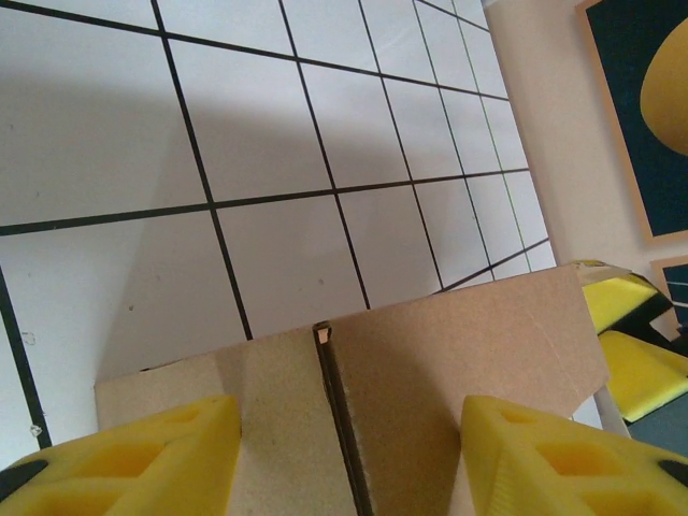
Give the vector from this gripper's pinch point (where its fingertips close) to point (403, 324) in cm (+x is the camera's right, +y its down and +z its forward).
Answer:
(1.2, -2.0, 0.0)

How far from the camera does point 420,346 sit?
0.095 meters

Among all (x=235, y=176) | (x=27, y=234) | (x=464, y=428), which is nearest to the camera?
(x=464, y=428)

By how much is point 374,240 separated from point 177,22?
19.1cm

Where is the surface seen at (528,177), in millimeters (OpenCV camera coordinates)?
(255, -113, 579)

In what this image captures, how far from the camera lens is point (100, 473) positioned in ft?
0.221

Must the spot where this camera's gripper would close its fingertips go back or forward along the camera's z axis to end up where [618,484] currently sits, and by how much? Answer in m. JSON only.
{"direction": "back", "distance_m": 0.035}

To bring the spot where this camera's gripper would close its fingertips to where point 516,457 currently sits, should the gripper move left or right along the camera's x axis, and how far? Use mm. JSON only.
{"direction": "right", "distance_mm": 26}

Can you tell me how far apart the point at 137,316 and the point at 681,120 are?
62.2 centimetres

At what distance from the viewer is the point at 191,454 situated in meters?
0.068

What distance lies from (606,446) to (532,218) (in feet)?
1.771

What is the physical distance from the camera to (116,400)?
156 mm

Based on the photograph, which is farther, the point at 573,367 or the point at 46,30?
the point at 46,30

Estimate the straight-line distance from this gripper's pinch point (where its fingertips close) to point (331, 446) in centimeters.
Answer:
1.6

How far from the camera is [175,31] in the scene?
24.1 centimetres

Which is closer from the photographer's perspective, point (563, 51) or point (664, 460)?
point (664, 460)

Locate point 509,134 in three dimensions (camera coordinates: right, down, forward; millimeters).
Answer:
(221, -166, 561)

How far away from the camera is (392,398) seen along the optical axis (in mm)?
84

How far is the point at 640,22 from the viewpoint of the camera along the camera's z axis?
51.4cm

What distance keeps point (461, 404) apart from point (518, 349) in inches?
1.47

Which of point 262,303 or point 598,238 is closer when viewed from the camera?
point 262,303

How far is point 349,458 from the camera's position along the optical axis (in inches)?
2.99

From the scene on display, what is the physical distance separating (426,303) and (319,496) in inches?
1.87

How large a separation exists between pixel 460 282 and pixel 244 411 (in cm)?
33.8

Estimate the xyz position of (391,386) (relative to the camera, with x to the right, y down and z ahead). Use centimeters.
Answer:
(1.0, 2.5, 8.5)

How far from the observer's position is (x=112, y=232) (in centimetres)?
19.7

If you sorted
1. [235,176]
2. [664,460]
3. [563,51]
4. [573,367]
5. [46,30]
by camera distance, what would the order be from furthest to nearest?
1. [563,51]
2. [235,176]
3. [46,30]
4. [573,367]
5. [664,460]
